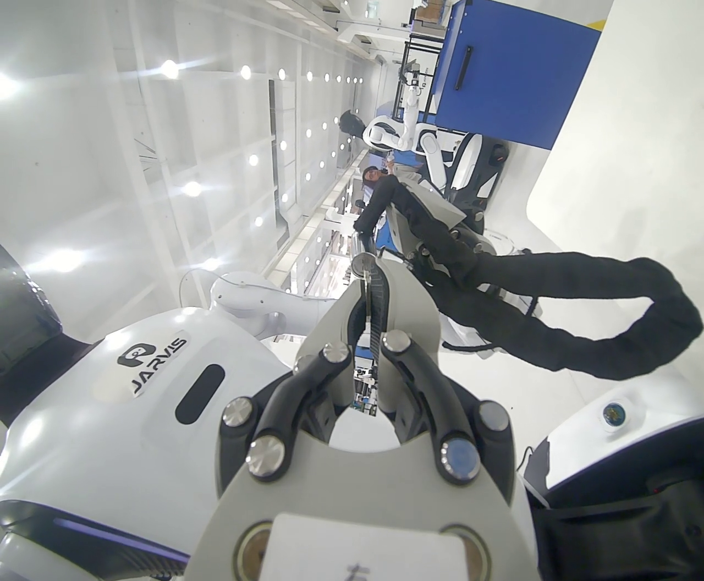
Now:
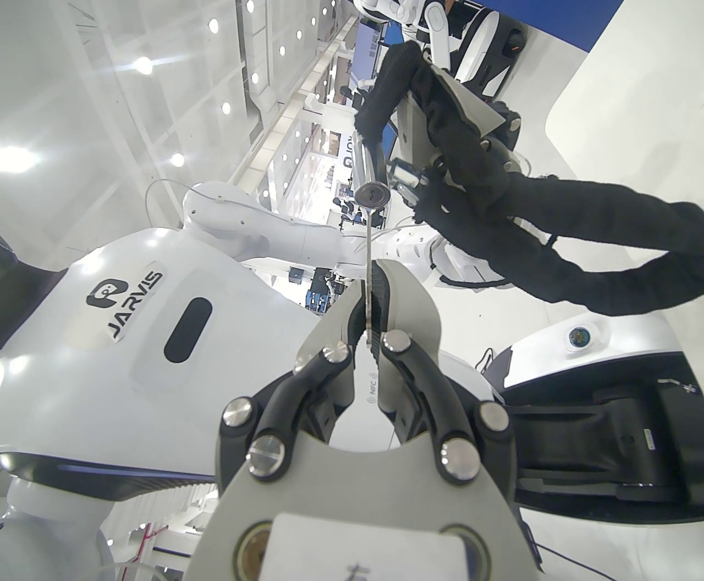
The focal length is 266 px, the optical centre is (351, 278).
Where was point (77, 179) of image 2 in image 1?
[121, 278]
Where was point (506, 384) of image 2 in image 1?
[548, 484]
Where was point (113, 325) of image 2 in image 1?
[136, 382]
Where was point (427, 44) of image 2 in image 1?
[424, 163]
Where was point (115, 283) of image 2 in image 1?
[145, 346]
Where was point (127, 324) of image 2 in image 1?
[148, 382]
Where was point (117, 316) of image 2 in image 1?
[142, 374]
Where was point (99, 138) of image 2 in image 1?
[146, 245]
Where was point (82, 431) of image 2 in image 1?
[86, 482]
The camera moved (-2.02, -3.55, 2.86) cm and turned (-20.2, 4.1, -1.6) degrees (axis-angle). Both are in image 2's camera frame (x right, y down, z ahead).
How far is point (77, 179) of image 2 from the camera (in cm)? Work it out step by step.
Same point in image 1: (121, 278)
Lens distortion: too large to triangulate
Depth by eye ≈ 248.3 cm
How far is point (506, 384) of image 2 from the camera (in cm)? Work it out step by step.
Same point in image 1: (548, 484)
Lens distortion: too large to triangulate
Depth by eye ≈ 75.6 cm
